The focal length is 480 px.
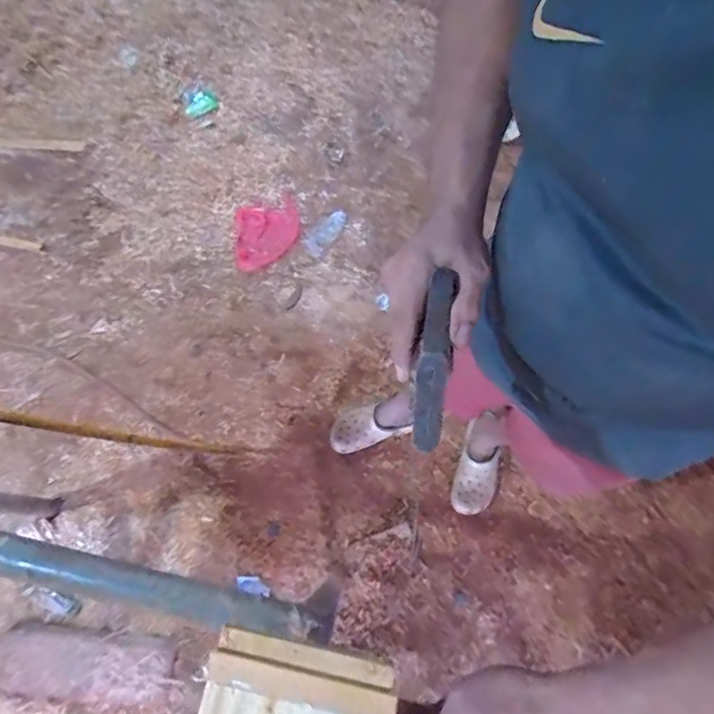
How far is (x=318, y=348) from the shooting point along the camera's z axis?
1485mm

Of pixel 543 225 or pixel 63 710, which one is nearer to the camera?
pixel 543 225

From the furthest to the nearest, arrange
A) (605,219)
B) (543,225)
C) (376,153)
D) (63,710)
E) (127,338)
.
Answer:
(376,153)
(127,338)
(63,710)
(543,225)
(605,219)

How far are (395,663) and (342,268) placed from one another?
1.13m

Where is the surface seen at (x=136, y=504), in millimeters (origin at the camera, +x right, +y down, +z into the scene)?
(-608, 405, 1335)

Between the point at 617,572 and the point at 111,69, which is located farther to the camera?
the point at 111,69

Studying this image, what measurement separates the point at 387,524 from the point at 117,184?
1420 millimetres

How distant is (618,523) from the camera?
1274mm

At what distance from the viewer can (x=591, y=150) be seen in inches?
10.06

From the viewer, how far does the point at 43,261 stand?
162.1 centimetres

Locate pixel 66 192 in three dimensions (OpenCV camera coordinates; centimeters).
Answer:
(-103.3, -58.5, 172.1)

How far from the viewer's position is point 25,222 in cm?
165.3

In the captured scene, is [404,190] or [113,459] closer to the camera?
[113,459]

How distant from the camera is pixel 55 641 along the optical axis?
116.7 centimetres

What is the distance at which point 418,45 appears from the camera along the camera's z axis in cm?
182.1

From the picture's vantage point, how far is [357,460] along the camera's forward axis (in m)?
1.36

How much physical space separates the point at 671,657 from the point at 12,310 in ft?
6.10

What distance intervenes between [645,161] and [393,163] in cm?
155.5

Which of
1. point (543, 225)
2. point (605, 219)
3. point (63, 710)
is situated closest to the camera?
point (605, 219)

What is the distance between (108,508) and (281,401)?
550mm

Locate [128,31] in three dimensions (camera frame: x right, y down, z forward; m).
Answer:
(-0.874, -1.248, 1.857)

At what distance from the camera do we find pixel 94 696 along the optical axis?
1.15m

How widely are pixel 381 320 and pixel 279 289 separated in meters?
0.35
